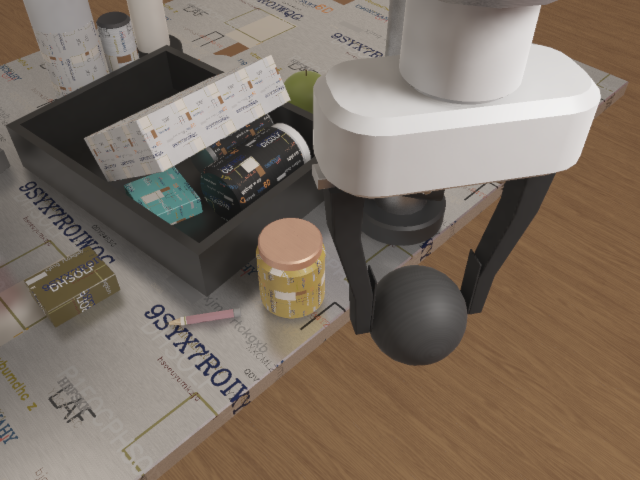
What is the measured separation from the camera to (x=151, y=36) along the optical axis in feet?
3.573

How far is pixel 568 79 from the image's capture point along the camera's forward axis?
0.836ft

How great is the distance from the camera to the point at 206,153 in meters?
0.876

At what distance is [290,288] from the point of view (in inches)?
27.45

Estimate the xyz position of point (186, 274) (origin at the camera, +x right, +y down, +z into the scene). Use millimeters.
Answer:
(-164, 42, 768)

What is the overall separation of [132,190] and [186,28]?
0.528 meters

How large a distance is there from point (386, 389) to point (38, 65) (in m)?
1.003

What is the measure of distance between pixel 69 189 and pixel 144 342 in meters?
0.281

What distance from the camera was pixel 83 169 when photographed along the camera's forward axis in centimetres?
82.0

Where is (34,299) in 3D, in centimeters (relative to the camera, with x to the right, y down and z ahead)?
(-34.7, 7.2, 75.8)

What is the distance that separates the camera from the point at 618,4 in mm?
2875

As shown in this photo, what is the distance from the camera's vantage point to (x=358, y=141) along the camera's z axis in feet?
0.768

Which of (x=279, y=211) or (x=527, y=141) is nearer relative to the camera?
(x=527, y=141)

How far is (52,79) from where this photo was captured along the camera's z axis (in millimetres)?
980

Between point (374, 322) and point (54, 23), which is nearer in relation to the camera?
point (374, 322)

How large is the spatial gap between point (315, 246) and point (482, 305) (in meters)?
0.351

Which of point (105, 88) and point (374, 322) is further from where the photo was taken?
point (105, 88)
